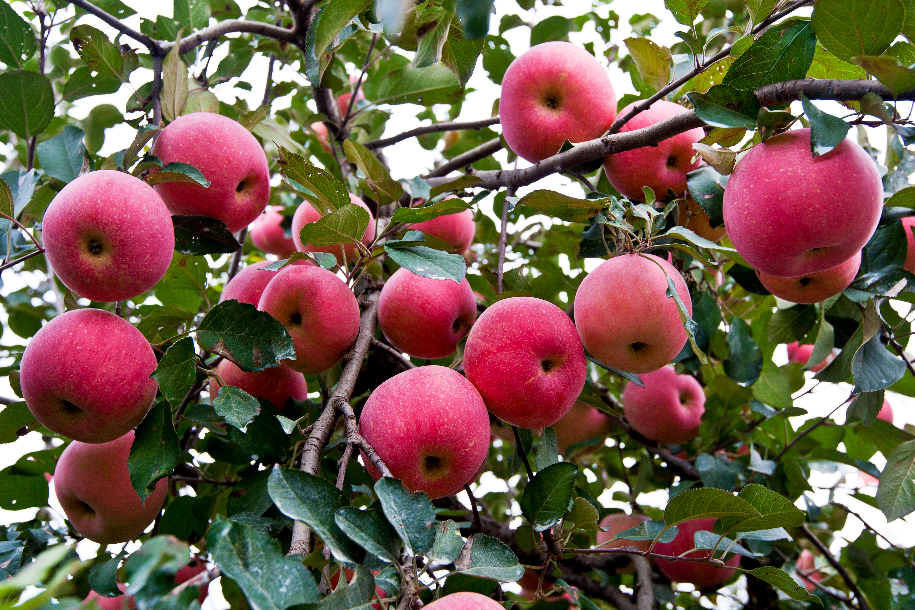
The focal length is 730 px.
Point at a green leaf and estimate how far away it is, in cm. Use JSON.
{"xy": [153, 450], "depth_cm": 41.5}
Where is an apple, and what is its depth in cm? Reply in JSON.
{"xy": [801, 204], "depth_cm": 39.3}
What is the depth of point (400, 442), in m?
0.397
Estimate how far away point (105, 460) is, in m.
0.504
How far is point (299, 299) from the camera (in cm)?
47.0
